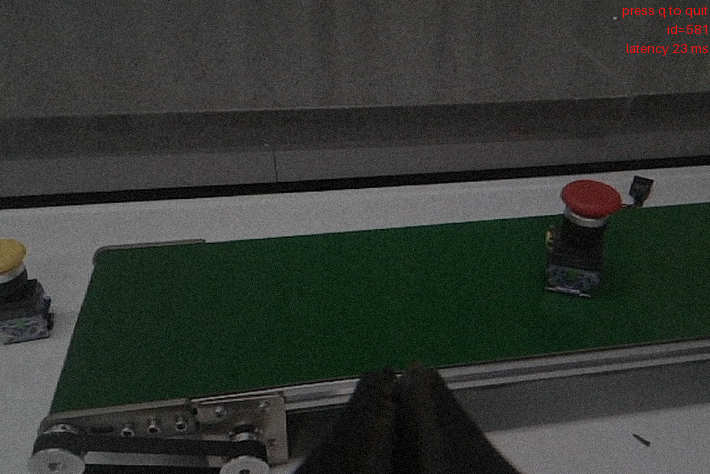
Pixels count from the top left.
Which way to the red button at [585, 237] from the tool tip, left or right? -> Right, no doubt.
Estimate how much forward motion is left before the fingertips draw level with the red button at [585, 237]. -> 30.3 cm ahead.
